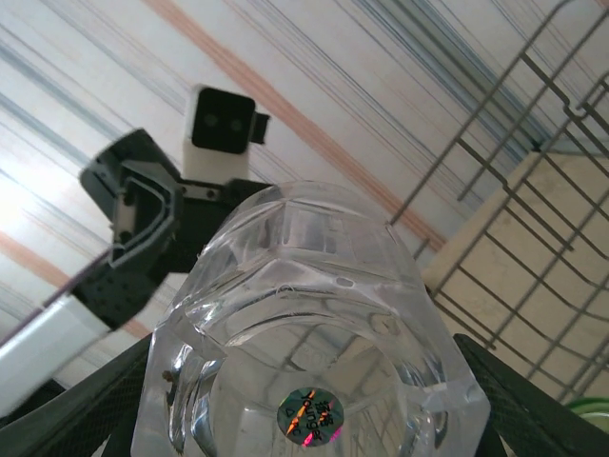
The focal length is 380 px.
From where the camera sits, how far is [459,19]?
0.565 metres

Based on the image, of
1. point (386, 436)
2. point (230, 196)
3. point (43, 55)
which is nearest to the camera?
point (386, 436)

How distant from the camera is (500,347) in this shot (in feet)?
1.455

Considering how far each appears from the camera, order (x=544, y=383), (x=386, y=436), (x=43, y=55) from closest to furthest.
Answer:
(x=386, y=436)
(x=544, y=383)
(x=43, y=55)

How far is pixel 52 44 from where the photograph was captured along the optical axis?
24.25 inches

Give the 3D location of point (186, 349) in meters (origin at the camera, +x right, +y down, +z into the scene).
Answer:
(-0.024, 0.025, 0.076)

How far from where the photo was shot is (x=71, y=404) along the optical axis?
6.3 cm

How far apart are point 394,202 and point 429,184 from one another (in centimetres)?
7.5

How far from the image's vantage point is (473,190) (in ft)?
2.363

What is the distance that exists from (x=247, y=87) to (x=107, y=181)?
1.460 feet

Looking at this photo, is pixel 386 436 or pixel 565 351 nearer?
pixel 386 436

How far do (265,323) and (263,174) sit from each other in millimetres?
633

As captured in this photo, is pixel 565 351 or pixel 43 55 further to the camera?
pixel 43 55

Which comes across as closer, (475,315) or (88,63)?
(475,315)

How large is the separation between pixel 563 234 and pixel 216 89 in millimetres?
467

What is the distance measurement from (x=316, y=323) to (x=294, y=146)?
63.4 centimetres

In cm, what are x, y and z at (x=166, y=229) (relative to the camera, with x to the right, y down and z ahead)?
(-6.5, 0.2, 18.0)

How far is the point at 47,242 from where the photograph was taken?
0.700 meters

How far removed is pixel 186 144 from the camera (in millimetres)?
256

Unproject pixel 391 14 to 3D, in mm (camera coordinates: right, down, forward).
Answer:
(151, -356, 628)

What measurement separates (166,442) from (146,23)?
0.705 metres

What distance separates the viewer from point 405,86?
0.666 metres

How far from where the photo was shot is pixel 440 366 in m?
0.067
